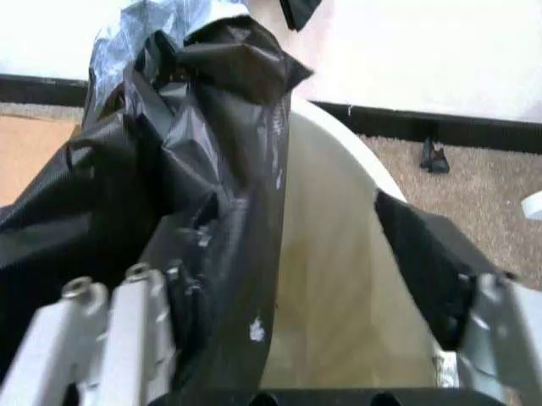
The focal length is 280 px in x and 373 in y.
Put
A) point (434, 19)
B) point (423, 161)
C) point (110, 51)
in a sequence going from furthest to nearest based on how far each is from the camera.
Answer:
point (423, 161), point (434, 19), point (110, 51)

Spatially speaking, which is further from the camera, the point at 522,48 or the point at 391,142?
the point at 391,142

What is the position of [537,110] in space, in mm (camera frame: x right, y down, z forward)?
(454, -118, 454)

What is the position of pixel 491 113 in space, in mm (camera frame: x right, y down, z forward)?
(391, -118, 470)

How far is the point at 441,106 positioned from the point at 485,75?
6.7 centimetres

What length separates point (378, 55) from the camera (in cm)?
43.0

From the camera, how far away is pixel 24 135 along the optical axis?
1.569 ft

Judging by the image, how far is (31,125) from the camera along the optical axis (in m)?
0.487

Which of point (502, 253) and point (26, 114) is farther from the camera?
point (26, 114)

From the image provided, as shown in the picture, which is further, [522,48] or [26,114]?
[26,114]

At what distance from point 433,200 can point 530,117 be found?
0.195 metres

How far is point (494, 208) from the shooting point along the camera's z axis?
47.0 cm

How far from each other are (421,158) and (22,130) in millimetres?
722

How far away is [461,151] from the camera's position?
1.693ft

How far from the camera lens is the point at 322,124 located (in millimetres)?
209

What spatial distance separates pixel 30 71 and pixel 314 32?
56.4cm

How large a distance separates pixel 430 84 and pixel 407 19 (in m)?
0.106

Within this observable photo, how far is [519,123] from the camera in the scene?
47.4 centimetres

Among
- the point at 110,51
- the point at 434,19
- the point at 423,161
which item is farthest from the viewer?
the point at 423,161

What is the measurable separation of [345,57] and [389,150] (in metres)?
0.165

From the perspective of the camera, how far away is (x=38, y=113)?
581 mm

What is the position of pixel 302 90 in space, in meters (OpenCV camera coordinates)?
(0.065, -0.156, 0.498)

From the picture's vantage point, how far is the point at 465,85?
441mm
